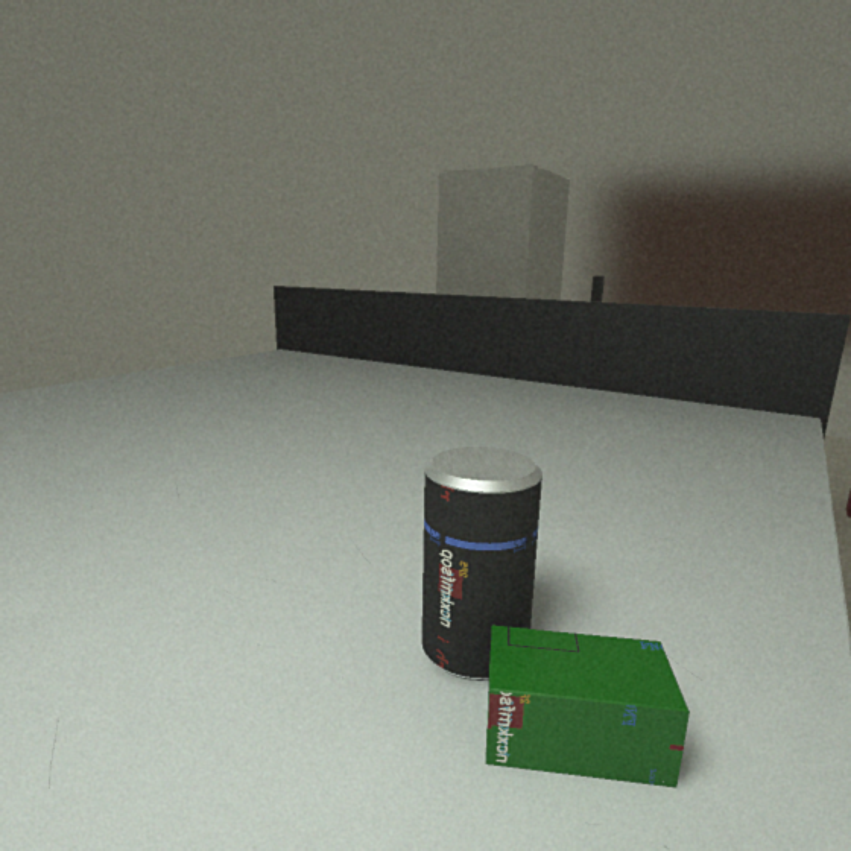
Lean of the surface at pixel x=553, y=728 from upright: 0 degrees
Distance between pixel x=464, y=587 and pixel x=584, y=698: 8.1 cm
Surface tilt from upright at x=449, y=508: 0 degrees
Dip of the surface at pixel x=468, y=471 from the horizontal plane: 1 degree
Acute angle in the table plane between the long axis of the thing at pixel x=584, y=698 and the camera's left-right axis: 8 degrees
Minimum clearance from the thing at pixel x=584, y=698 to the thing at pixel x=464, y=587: 0.6 cm
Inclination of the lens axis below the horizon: 16 degrees
